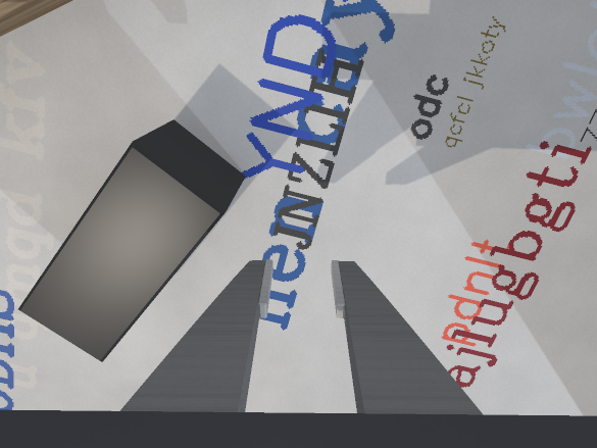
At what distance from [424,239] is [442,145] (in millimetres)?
37

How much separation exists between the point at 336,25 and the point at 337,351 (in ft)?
0.430

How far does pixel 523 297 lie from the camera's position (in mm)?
184

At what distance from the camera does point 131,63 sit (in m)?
0.157

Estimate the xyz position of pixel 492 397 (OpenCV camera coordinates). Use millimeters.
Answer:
(87, 78, 204)

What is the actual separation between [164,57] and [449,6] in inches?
3.78

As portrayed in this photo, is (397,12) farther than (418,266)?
No

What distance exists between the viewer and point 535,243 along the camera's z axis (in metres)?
0.175

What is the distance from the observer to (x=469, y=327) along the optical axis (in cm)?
19.0

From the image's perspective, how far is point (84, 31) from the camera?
0.154 m

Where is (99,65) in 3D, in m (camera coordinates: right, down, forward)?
(-0.069, -0.055, 0.158)

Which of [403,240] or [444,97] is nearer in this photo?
[444,97]

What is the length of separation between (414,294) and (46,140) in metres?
0.155

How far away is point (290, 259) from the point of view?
182 millimetres

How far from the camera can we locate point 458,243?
0.578ft

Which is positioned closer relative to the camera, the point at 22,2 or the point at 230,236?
the point at 22,2

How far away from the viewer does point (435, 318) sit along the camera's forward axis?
19.0cm
